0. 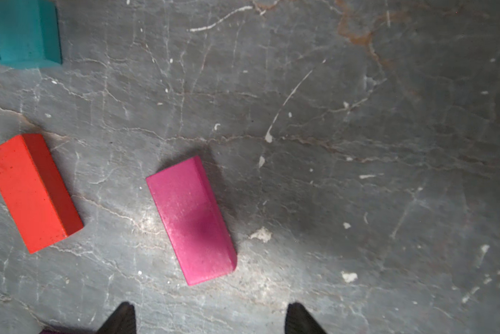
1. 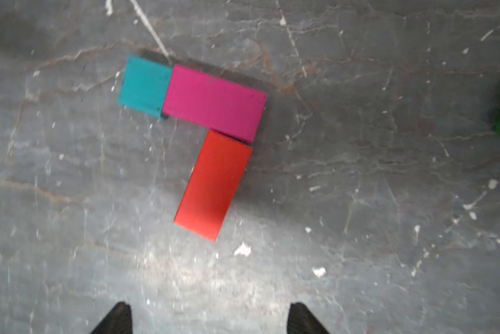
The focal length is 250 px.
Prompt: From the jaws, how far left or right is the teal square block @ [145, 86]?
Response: left: 4.6 centimeters

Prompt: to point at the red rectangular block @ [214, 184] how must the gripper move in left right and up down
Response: left: 0.2 centimeters, then up: 1.3 centimeters

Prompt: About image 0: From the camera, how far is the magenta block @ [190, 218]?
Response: approximately 12.9 centimeters

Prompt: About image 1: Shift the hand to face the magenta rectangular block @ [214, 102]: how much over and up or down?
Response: left: 0.3 centimeters, then up: 5.6 centimeters

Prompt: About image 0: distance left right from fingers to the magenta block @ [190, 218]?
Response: left: 1.4 centimeters

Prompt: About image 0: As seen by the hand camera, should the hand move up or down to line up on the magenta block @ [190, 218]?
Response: up

